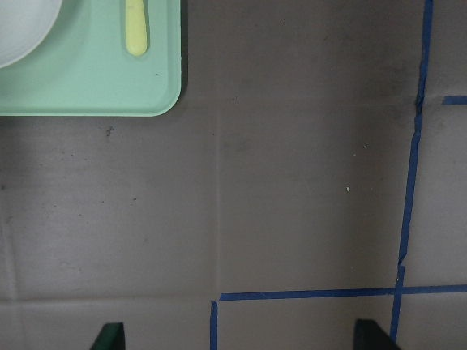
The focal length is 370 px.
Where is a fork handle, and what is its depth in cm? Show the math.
Pixel: (135, 28)
Edges: (125, 28), (147, 28)
Apparent size = 147 - 125 = 22 px
Real size ~ 2.3 cm
Distance from the camera = focal length * real size / apparent size = 370 * 2.3 / 22 = 38.7 cm
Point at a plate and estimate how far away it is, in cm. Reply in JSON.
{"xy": [6, 36], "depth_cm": 39.2}
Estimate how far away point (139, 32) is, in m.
0.395
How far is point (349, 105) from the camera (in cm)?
42.9
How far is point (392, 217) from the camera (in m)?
0.463
